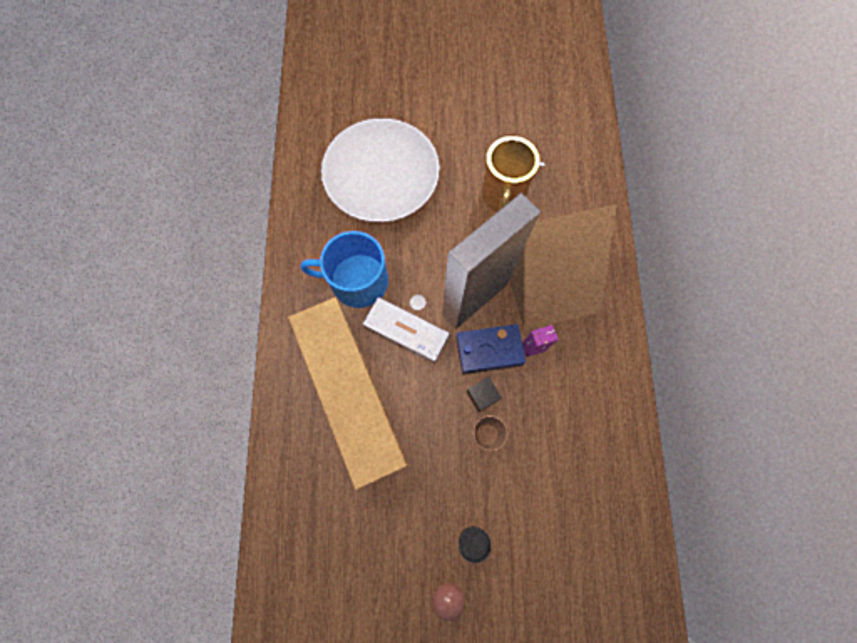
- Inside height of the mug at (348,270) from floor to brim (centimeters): 8
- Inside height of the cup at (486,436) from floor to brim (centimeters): 4
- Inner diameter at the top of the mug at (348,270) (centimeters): 8
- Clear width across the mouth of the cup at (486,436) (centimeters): 4
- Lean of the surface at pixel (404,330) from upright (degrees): 90
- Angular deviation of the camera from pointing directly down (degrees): 16
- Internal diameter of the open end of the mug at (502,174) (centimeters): 7
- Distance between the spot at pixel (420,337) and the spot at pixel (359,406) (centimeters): 14
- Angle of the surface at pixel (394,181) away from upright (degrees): 90
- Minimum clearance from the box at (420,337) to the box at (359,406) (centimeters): 2
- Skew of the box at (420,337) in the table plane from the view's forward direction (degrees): 63
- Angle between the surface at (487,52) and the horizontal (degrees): 0
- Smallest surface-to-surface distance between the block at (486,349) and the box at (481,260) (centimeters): 1
